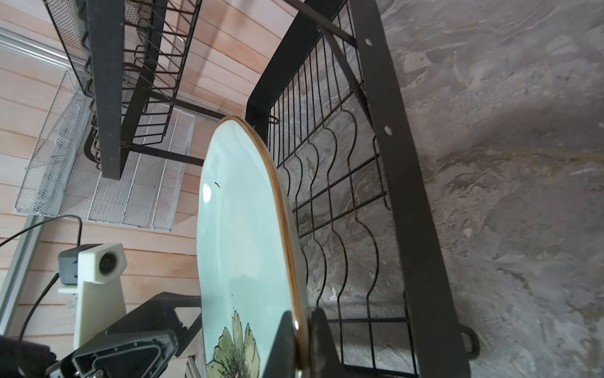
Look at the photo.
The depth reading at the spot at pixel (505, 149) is 16.7 centimetres.
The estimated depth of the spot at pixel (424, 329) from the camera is 13.0 centimetres.
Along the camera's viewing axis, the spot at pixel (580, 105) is 14.1 centimetres out.
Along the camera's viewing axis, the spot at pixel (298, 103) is 45.6 centimetres out.
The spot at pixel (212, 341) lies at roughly 20.6 centimetres from the camera.
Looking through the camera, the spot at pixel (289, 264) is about 8.3 centimetres away.
